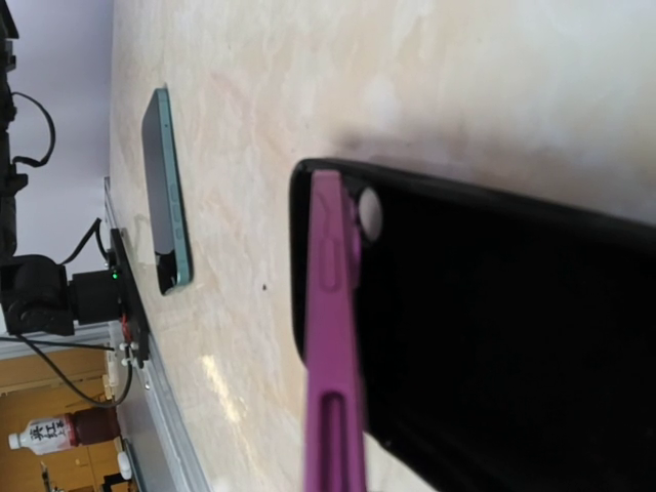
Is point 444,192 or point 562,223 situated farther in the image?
point 444,192

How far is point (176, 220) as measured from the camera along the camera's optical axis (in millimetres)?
344

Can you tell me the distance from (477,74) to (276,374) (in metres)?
0.167

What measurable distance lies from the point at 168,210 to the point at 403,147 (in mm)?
245

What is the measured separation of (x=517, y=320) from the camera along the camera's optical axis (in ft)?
0.340

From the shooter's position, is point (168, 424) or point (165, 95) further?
point (168, 424)

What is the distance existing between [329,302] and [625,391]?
0.179 feet

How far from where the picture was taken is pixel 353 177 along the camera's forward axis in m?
0.149

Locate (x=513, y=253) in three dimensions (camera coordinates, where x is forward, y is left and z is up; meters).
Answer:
(0.102, -0.038, -0.001)

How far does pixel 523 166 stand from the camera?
10.5 cm

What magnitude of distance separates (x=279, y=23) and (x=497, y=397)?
15.8cm

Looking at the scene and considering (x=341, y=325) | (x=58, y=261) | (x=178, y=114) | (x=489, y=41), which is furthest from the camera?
(x=58, y=261)

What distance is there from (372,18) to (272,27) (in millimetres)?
71

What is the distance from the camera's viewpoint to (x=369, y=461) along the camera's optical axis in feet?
0.560

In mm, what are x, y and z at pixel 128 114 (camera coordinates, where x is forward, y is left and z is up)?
(516, 202, 137)

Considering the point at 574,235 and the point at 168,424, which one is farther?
the point at 168,424

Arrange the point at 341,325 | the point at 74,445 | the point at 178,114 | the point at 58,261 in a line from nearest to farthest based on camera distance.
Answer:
the point at 341,325
the point at 178,114
the point at 58,261
the point at 74,445

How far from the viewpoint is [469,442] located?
0.394ft

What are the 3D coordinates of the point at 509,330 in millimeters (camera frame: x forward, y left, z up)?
(105, -39, -18)

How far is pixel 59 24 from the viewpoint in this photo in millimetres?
597

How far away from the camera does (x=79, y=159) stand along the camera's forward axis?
2.354 ft

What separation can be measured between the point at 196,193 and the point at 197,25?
101mm

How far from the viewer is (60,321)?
21.28 inches
